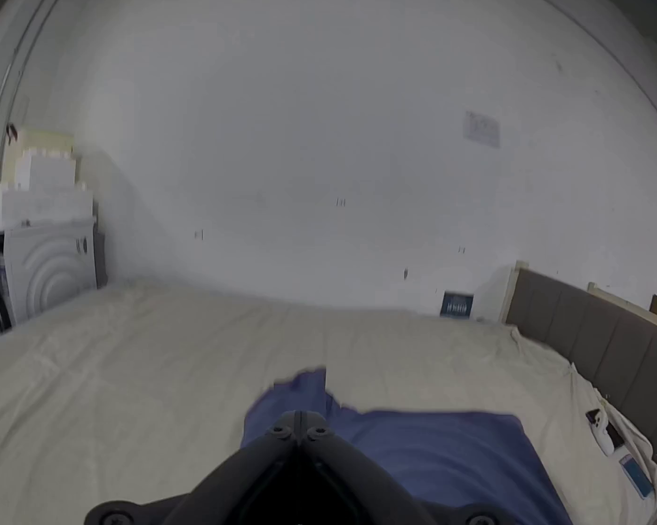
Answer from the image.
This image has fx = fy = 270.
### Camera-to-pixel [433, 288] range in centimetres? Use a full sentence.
The depth of pixel [433, 288] is 122.8 centimetres.

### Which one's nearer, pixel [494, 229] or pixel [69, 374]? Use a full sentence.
From the camera's viewpoint, the closer of pixel [494, 229] and pixel [69, 374] is pixel [69, 374].

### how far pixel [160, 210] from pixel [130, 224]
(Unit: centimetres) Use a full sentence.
The 3D distance between pixel [160, 210] and pixel [130, 224] comes to 21.1 centimetres.

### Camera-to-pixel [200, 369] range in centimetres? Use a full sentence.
In this image, the depth of pixel [200, 369] is roughly 52.7 centimetres.

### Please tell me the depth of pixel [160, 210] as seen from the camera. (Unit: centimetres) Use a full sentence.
The estimated depth of pixel [160, 210] from the camera is 113.2 centimetres.

